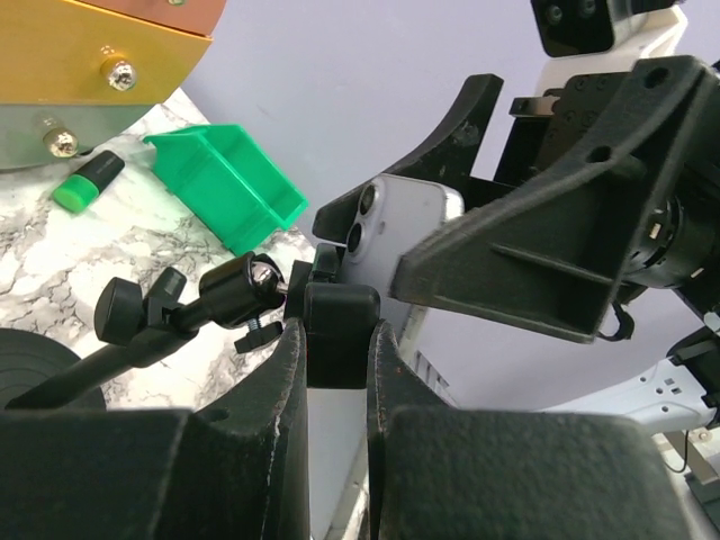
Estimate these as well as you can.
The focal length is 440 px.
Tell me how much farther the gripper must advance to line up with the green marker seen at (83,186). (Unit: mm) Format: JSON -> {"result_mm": 230}
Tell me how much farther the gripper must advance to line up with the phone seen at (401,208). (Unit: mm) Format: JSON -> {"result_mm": 44}
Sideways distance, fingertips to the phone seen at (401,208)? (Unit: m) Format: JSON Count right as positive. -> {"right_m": 0.021}
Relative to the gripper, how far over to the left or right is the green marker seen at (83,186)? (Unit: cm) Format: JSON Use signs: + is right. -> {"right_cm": -24.3}
